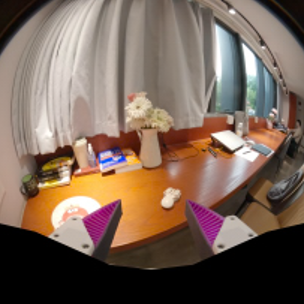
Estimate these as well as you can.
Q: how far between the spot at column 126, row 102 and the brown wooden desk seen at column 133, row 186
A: 43 cm.
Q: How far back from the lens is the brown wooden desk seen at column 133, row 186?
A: 58 cm.
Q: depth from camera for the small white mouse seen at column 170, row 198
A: 46 cm.
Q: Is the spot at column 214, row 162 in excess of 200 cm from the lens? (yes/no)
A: No.
